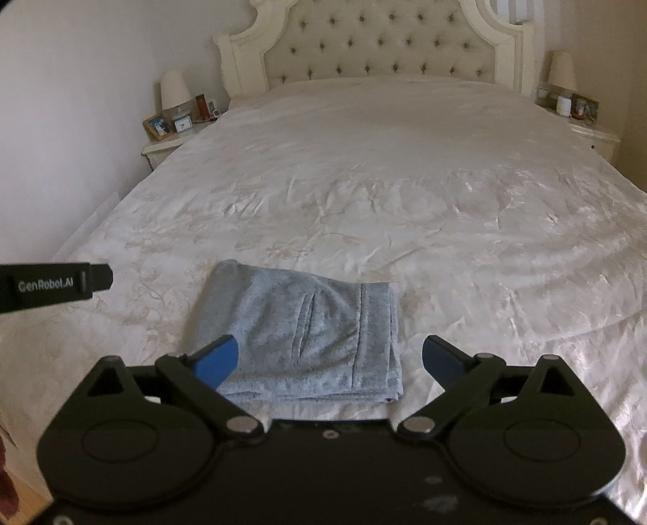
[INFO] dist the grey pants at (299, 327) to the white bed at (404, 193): 0.40 metres
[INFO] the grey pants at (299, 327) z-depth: 0.38 metres
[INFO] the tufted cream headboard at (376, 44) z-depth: 1.31 metres
